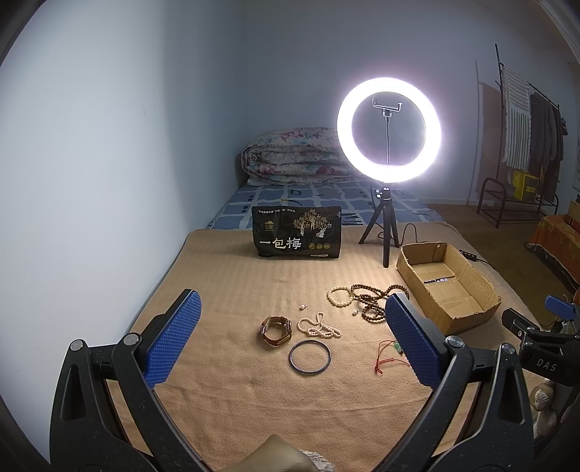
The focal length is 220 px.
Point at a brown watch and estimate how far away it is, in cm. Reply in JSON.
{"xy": [272, 320], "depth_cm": 40.3}
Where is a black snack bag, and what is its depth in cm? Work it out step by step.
Location: (282, 230)
Opposite edges: (252, 231), (340, 232)
Span in the image = √((340 − 252)² + (232 − 231)²) = 88 px
Real span ≈ 23.5 cm
Distance from the camera = focal length × real span / span in the image = 220 × 23.5 / 88 = 58.8 cm
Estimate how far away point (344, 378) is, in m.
0.290
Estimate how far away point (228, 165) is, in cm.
113.0
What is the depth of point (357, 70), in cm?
134.9
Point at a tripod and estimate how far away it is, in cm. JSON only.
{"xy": [385, 205], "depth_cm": 54.9}
